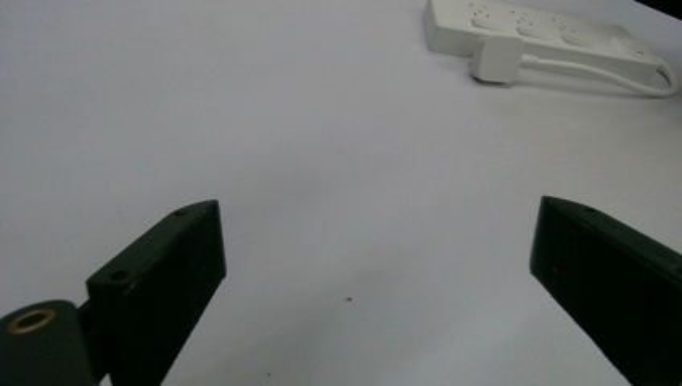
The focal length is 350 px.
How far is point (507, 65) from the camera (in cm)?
29.5
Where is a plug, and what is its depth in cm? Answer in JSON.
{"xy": [497, 52], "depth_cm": 28.9}
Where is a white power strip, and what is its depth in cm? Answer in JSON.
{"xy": [581, 44], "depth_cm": 32.7}
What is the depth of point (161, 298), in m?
0.068
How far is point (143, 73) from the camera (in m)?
0.250
